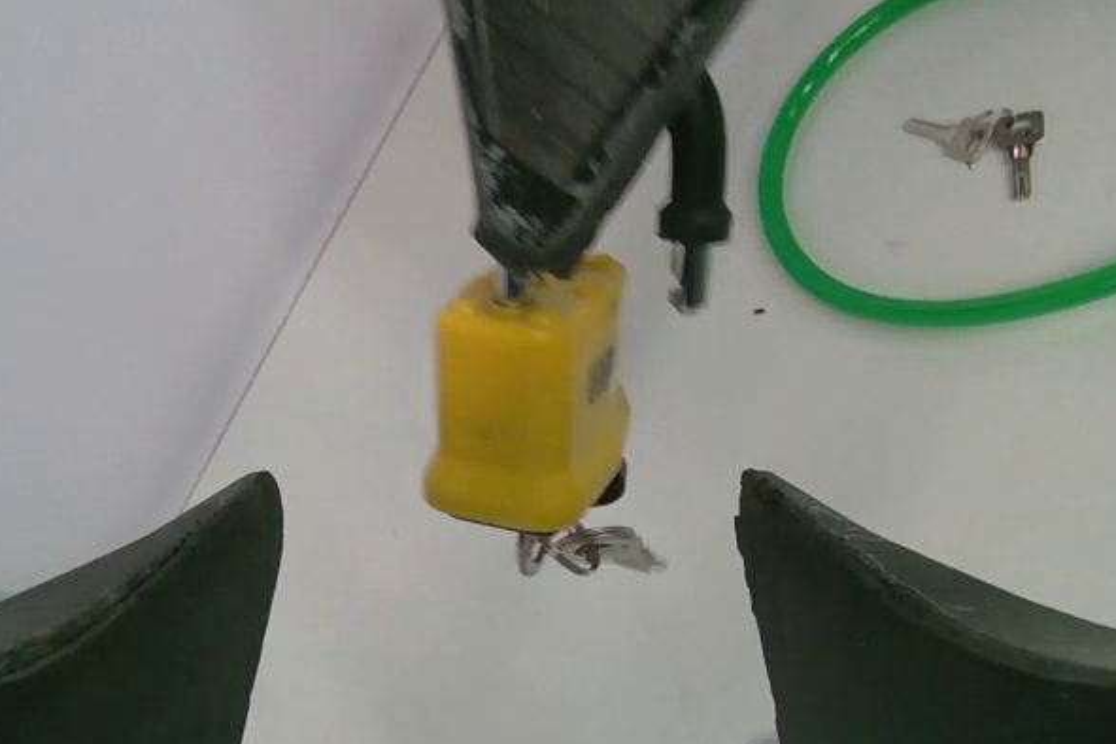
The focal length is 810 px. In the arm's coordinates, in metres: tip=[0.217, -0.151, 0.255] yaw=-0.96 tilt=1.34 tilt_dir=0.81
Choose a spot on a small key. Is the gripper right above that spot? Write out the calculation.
Small key: at (1018, 135)
Going straight down, the gripper lands at: (510, 488)
Error right in the image: about 0.081 m
Error up in the image: about 0.194 m
Image right, in the arm's axes = (cos(yaw), sin(yaw)) = (cos(-0.96), sin(-0.96)) = (0.574, -0.819)
Image up, in the arm's axes = (-sin(yaw), cos(yaw)) = (0.819, 0.574)
Move = error right * image right + error up * image up = 0.081 * (0.574, -0.819) + 0.194 * (0.819, 0.574) = (0.205, 0.045) m
New position = tip + move = (0.217, -0.151) + (0.205, 0.045) = (0.422, -0.106) m
Distance to move = sqrt(0.205^2 + 0.045^2) = 0.210 m
Lined up (within 0.02 m)? 0.210 >= 0.02, so no
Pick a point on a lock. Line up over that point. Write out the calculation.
Lock: at (535, 412)
Going straight down, the gripper lands at: (510, 488)
Error right in the image: about 0.022 m
Error up in the image: about 0.003 m
Image right, in the arm's axes = (cos(yaw), sin(yaw)) = (cos(-0.96), sin(-0.96)) = (0.574, -0.819)
Image up, in the arm's axes = (-sin(yaw), cos(yaw)) = (0.819, 0.574)
Move = error right * image right + error up * image up = 0.022 * (0.574, -0.819) + 0.003 * (0.819, 0.574) = (0.015, -0.016) m
New position = tip + move = (0.217, -0.151) + (0.015, -0.016) = (0.232, -0.167) m
Distance to move = sqrt(0.015^2 + (-0.016)^2) = 0.022 m
Lined up before the move (within 0.02 m)? 0.022 >= 0.02, so no
